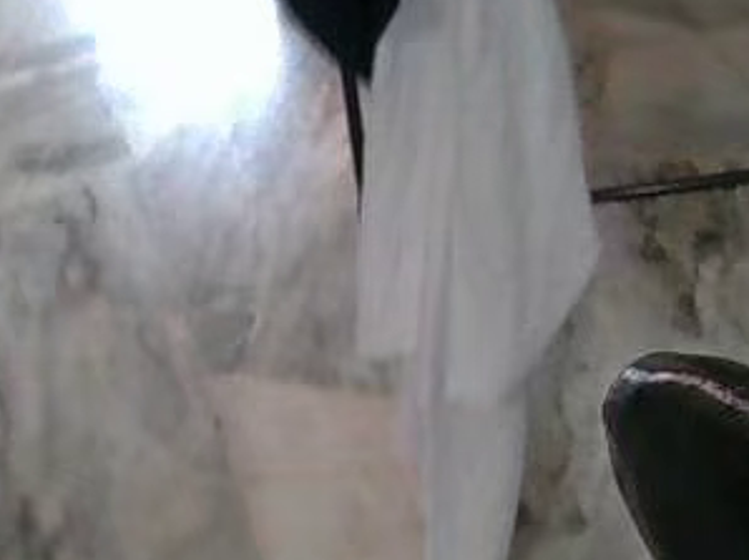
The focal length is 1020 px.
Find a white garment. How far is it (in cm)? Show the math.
Location: (476, 262)
Opposite edges: (365, 193), (586, 193)
Size in the image = 586 − 365 = 221 px
True size ≈ 11.1 cm
Distance = focal length × true size / size in the image = 1020 × 11.1 / 221 = 51.2 cm
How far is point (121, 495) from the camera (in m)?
1.051
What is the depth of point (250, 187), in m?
1.385
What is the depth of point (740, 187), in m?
1.207
